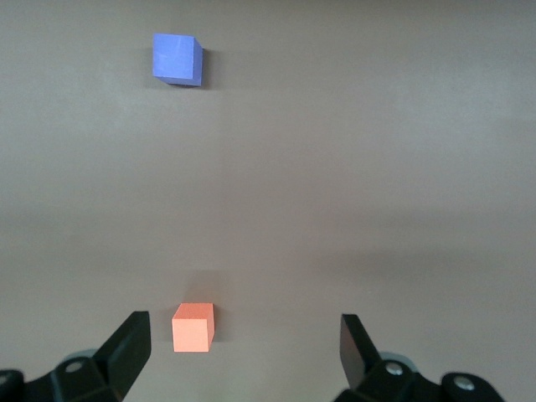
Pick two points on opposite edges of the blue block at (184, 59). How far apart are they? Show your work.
True size ≈ 7.3 cm
Opposite edges: (153, 59), (202, 60)
Size in the image = √((202 − 153)² + (60 − 59)²) = 49 px
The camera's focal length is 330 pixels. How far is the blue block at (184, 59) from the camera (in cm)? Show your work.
Distance = focal length × true size ÷ size in the image = 330 × 7.3 ÷ 49 = 49.2 cm
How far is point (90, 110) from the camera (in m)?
0.544
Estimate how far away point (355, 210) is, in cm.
57.7
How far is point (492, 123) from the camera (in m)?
0.550
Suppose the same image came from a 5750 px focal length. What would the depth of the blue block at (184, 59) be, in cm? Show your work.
Distance = focal length × true size ÷ size in the image = 5750 × 7.3 ÷ 49 = 856.6 cm
